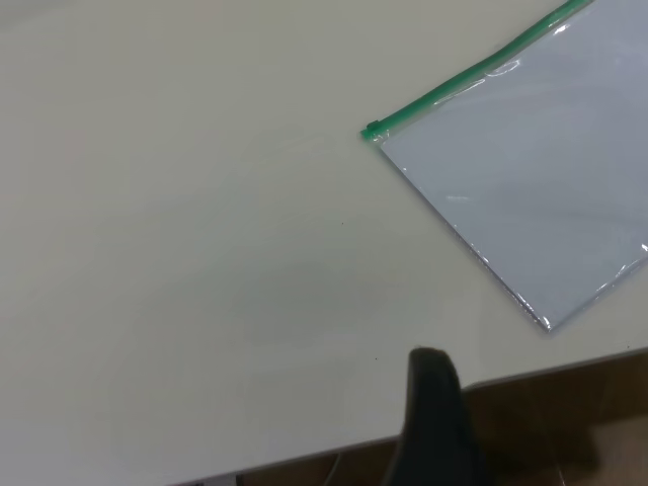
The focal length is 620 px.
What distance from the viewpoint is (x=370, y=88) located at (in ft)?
1.913

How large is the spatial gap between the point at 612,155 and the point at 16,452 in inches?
20.81

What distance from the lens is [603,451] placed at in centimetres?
115.7

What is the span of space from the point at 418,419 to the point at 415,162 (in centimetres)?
46.3

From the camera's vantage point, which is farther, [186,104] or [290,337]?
[186,104]

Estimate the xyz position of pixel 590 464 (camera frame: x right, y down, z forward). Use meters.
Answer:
(0.475, 0.392, 1.147)

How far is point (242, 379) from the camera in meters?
0.468

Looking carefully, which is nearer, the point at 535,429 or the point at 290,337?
the point at 290,337

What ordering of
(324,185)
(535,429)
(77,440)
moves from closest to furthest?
1. (77,440)
2. (324,185)
3. (535,429)

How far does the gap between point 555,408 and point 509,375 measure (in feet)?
2.639

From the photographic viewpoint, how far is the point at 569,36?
59.9 cm

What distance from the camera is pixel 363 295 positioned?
0.494 m

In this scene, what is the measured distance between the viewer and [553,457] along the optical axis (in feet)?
3.780

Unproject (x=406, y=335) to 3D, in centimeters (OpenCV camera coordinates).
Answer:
(5.8, 6.6, 47.8)

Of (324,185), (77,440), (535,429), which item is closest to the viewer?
(77,440)

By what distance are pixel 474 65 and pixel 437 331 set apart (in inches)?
10.47

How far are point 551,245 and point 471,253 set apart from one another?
2.55 inches

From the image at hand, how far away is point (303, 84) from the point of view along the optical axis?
589 mm

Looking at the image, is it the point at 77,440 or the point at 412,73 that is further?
the point at 412,73

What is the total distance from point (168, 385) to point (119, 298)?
85mm

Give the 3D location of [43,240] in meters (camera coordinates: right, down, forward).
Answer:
(-0.241, -0.008, 0.525)

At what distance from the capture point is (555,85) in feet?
1.884

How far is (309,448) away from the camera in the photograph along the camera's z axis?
0.445 meters
